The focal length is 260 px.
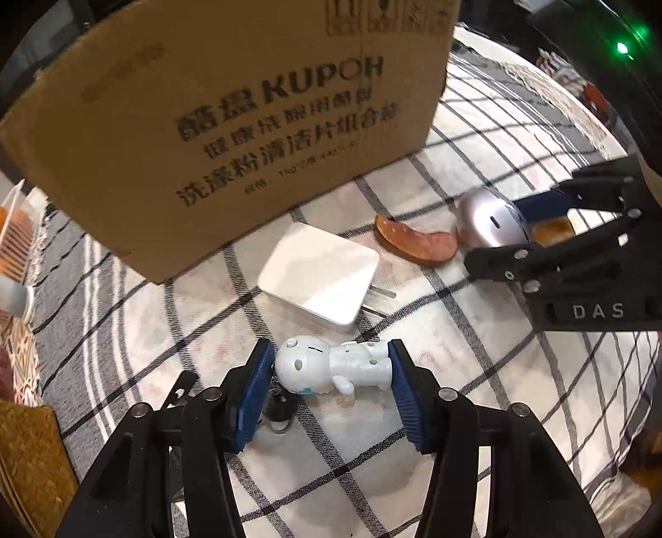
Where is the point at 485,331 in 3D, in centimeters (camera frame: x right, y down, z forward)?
(9.6, 3.8, 13.8)

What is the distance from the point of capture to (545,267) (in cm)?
8.1

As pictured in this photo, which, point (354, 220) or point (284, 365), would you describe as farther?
point (354, 220)

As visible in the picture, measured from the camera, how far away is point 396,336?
13.9cm

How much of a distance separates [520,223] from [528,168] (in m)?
0.14

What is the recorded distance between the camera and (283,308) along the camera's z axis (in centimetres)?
14.8

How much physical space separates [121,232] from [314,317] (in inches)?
4.49

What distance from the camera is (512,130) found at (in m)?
0.22

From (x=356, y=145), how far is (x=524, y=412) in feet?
0.52

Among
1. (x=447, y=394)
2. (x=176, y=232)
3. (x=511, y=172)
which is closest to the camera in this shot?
(x=447, y=394)

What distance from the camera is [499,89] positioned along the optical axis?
27.6cm

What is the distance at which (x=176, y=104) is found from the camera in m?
0.07

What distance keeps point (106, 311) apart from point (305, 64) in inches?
8.48

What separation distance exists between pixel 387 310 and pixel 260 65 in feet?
0.45

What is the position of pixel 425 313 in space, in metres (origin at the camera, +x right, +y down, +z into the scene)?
(0.055, 0.026, 0.144)

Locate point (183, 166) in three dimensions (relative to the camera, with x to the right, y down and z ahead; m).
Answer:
(-0.065, -0.046, 0.095)

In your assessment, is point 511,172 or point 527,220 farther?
point 511,172

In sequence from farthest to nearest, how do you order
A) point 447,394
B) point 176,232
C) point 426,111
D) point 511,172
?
1. point 511,172
2. point 426,111
3. point 176,232
4. point 447,394

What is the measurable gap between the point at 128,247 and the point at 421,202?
18.8cm

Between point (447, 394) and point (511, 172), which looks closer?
point (447, 394)

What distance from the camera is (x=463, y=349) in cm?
13.4

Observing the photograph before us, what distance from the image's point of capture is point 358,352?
0.353 feet

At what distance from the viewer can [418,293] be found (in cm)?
14.9
